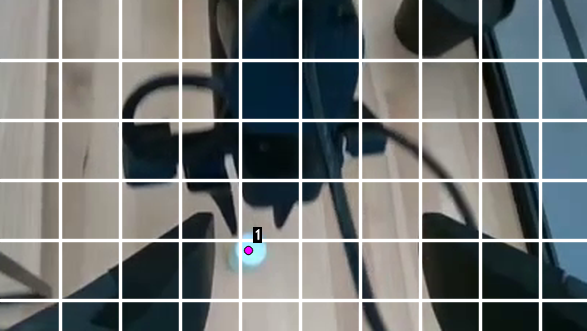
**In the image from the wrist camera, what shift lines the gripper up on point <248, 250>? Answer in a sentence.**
To center point <248, 250> on the tool axis, the gripper moves 2.9 cm to the left and 15.8 cm down.

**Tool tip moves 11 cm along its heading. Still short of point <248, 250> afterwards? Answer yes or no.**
yes

